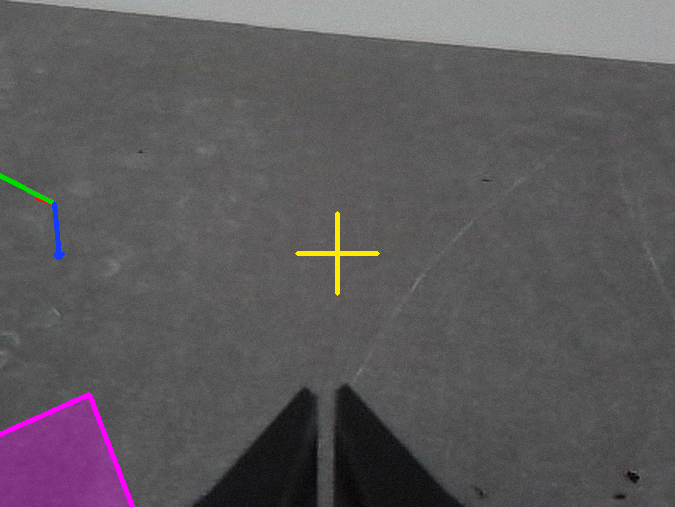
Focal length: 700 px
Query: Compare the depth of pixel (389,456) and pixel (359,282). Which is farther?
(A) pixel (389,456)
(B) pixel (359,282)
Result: B
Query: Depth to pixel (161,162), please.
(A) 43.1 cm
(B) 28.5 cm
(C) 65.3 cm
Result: A
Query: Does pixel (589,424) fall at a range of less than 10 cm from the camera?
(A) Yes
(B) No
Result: B
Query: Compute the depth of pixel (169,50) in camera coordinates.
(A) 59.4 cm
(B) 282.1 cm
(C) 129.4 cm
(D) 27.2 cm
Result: A
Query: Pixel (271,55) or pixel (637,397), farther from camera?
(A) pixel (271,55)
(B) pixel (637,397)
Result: A
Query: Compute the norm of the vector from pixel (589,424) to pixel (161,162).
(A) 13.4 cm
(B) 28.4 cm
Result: B
